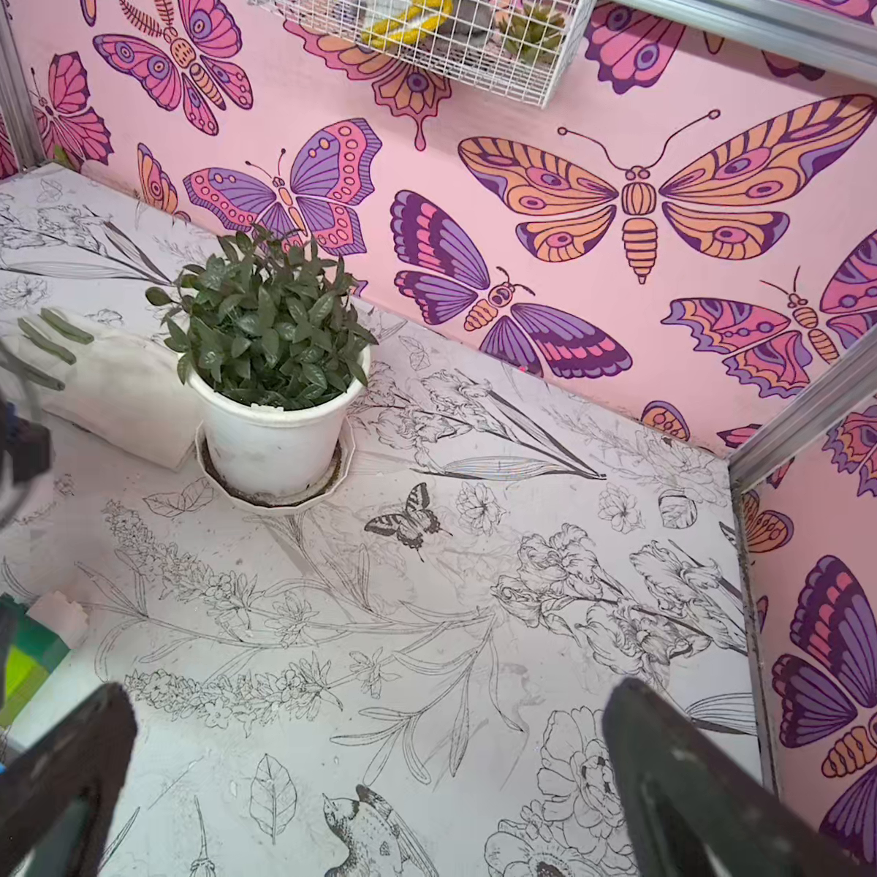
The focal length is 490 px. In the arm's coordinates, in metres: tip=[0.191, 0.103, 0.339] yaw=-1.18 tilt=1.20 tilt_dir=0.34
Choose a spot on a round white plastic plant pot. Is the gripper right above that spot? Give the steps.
Round white plastic plant pot: pixel (271, 446)
Going straight down, the gripper lands at: (298, 853)
Error right in the picture ~ -0.055 m
Error up in the picture ~ 0.251 m
Picture right, in the arm's axes = (cos(yaw), sin(yaw)) = (cos(-1.18), sin(-1.18)) = (0.381, -0.925)
Picture up, in the arm's axes = (-sin(yaw), cos(yaw)) = (0.925, 0.381)
Move = error right * picture right + error up * picture up = -0.055 * (0.381, -0.925) + 0.251 * (0.925, 0.381) = (0.211, 0.147) m
Goal = tip + move = (0.191, 0.103) + (0.211, 0.147) = (0.402, 0.250) m
Distance to move = sqrt(0.211**2 + 0.147**2) = 0.257 m
Lined up (within 0.02 m)? 0.257 >= 0.02, so no
